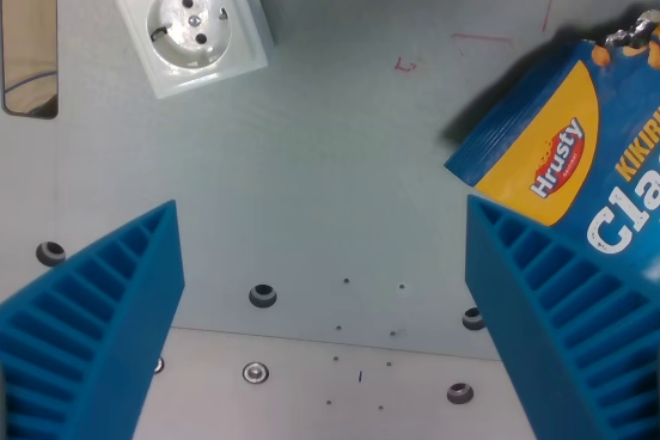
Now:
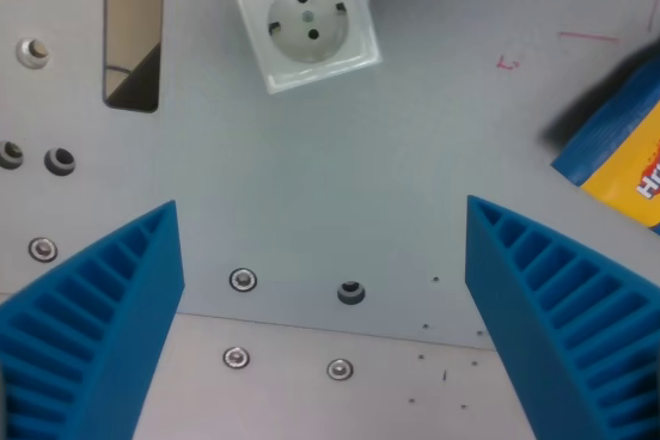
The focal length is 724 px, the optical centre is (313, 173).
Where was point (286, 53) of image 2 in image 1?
[169, 58]
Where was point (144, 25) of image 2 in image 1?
[38, 31]
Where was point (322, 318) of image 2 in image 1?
[236, 322]
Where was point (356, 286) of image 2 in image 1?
[269, 289]
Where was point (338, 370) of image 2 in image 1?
[254, 373]
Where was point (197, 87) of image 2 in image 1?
[97, 93]
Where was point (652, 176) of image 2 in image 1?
[546, 175]
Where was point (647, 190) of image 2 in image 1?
[542, 189]
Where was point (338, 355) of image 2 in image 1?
[253, 359]
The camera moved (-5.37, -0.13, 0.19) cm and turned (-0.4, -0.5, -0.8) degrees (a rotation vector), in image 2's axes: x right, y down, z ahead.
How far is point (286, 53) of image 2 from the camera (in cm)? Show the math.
In image 1: (169, 58)
Lens distortion: small
Corrected for the turn = (169, 58) rotated by (0.4, 0.5, 0.8) degrees = (177, 51)
Shift in x = 177 - 286 = -109 px
Pixels from centre = 177 - 313 = -136 px
Depth = (focal length × move right - pixels from centre × move ahead) / shift = (724 × (-5.37) - (-136) × 0.19) / (-109) = (-3887.88 - (-25.84)) / (-109) = -3862.04 / (-109) = 35.4 cm
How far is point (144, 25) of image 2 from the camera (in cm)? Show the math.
In image 1: (38, 31)
Lens distortion: small
Corrected for the turn = (38, 31) rotated by (0.4, 0.5, 0.8) degrees = (47, 22)
Shift in x = 47 - 144 = -97 px
Pixels from centre = 47 - 313 = -266 px
Depth = (focal length × move right - pixels from centre × move ahead) / shift = (724 × (-5.37) - (-266) × 0.19) / (-97) = (-3887.88 - (-50.54)) / (-97) = -3837.34 / (-97) = 39.6 cm
